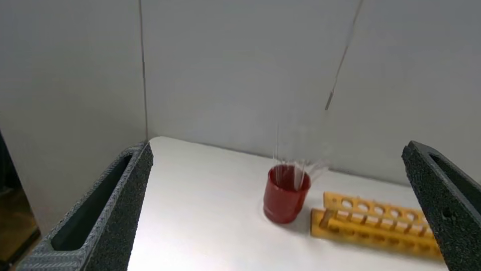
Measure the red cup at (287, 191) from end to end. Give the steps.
Actual size ≈ 11.3 cm
Opposite edges: (281, 223), (292, 165)
Apparent size = √((292 - 281)² + (223 - 165)²) = 59 px
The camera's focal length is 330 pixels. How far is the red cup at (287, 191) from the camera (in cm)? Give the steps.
Distance from the camera = focal length · actual size / apparent size = 330 · 11.3 / 59 = 63.2 cm
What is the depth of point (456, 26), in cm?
55.6
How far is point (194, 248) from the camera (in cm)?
55.2
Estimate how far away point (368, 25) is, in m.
0.58
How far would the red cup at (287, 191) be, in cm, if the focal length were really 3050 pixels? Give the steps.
Distance from the camera = focal length · actual size / apparent size = 3050 · 11.3 / 59 = 584.2 cm
